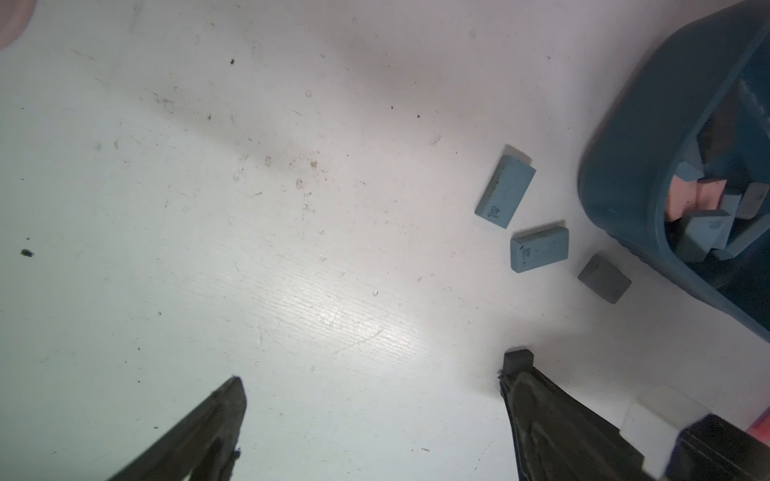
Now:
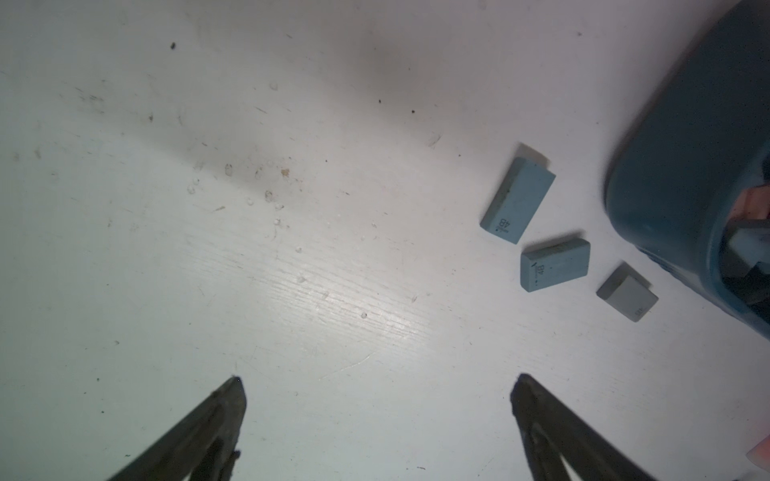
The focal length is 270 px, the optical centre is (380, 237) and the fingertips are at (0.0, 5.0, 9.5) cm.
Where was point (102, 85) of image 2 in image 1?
[174, 90]
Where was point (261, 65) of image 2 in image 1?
[299, 77]
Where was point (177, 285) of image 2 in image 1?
[216, 261]
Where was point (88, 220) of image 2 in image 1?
[149, 201]
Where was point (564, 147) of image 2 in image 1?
[542, 147]
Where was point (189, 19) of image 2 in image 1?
[246, 41]
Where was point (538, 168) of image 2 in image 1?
[521, 164]
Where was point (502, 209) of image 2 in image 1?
[492, 197]
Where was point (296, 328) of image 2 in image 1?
[316, 303]
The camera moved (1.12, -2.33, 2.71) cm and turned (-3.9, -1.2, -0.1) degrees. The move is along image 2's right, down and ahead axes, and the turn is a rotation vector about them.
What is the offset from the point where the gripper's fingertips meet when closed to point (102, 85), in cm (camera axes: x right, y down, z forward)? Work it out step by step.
Same point in image 1: (174, 90)
Lens distortion: small
Without the rotation = (174, 90) rotated by (3.9, 1.2, 0.1) degrees = (175, 67)
Shift in x = 175 - 102 = 73 px
Pixels from centre = 175 - 380 = -205 px
Depth = (focal length * move right - pixels from centre * move ahead) / shift = (270 * 1.12 - (-205) * 2.71) / 73 = (302.4 - (-555.55)) / 73 = 857.95 / 73 = 11.8 cm
Right of the camera ~ -12.2 cm
Down from the camera ~ -6.2 cm
Offset = (right, down, depth) - fingertips = (-12.2, -6.2, 11.8) - (0.0, 5.0, 9.5) = (-12.2, -11.2, 2.3) cm
If I closed now, would that point be between the fingertips? no
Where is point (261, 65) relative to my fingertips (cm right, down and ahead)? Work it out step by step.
Same point in image 1: (299, 77)
Lens distortion: small
Without the rotation = (299, 77) rotated by (3.9, 1.2, 0.1) degrees = (302, 52)
Shift in x = 302 - 261 = 41 px
Pixels from centre = 302 - 380 = -78 px
Depth = (focal length * move right - pixels from centre * move ahead) / shift = (270 * 1.12 - (-78) * 2.71) / 41 = (302.4 - (-211.38)) / 41 = 513.78 / 41 = 12.5 cm
Right of the camera ~ -5.5 cm
Down from the camera ~ -7.5 cm
Offset = (right, down, depth) - fingertips = (-5.5, -7.5, 12.5) - (0.0, 5.0, 9.5) = (-5.5, -12.5, 3.0) cm
If I closed now, would that point be between the fingertips? no
